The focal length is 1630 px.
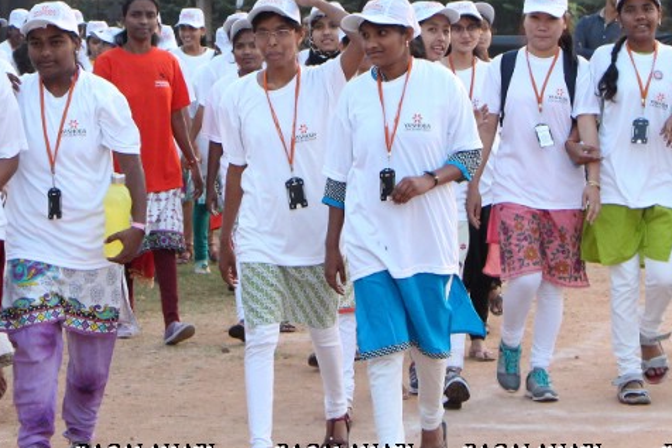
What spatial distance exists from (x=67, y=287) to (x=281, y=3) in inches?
57.8

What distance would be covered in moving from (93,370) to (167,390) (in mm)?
2022

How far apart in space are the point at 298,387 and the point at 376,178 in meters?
2.55

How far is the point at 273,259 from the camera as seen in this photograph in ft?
22.4

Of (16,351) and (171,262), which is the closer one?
(16,351)

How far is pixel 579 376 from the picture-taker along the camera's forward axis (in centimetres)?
883

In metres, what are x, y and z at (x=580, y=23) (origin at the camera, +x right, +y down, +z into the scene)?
(1.72, -1.40, 11.34)

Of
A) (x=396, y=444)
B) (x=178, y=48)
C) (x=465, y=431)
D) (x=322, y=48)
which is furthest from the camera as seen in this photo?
(x=178, y=48)

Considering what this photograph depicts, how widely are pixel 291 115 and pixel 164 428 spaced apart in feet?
5.72

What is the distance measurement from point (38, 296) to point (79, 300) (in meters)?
0.17

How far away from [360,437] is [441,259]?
1.33m

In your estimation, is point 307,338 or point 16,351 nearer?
point 16,351

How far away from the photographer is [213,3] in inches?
925

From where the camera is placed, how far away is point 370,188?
21.4 ft

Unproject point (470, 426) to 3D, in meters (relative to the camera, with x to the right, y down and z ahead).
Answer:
(0.62, 0.93, 7.59)

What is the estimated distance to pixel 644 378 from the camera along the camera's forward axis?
8505mm

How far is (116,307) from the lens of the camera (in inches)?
262

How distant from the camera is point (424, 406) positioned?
265 inches

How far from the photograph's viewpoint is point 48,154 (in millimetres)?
6537

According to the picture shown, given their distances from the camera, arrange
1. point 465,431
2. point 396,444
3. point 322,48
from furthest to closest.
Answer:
point 322,48 → point 465,431 → point 396,444

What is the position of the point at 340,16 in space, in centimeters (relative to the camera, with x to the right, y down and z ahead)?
(2, -97, 760)

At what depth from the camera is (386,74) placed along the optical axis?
21.5 feet
